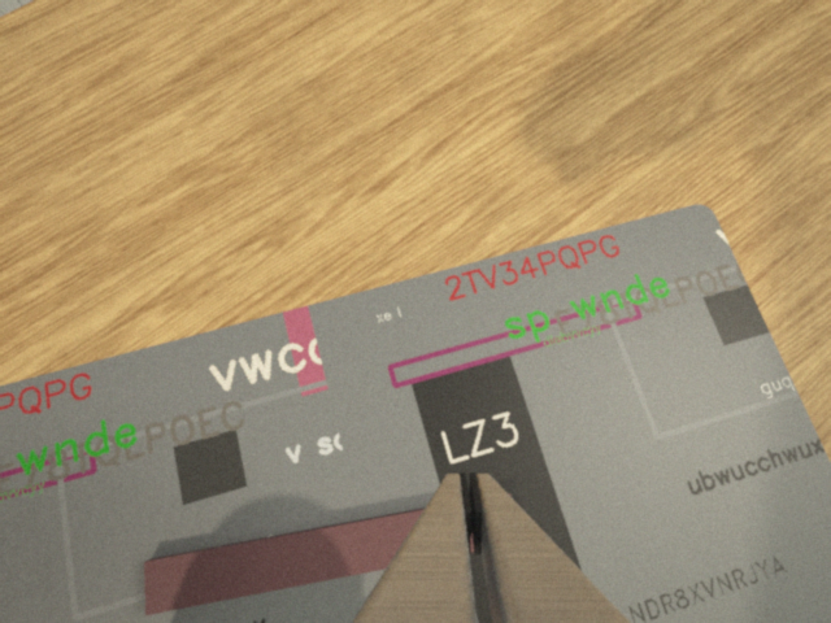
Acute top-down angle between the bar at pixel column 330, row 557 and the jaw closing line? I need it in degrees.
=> 10 deg
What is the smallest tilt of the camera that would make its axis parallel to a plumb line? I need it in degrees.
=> 15 deg
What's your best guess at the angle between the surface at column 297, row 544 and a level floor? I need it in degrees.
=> 0 deg
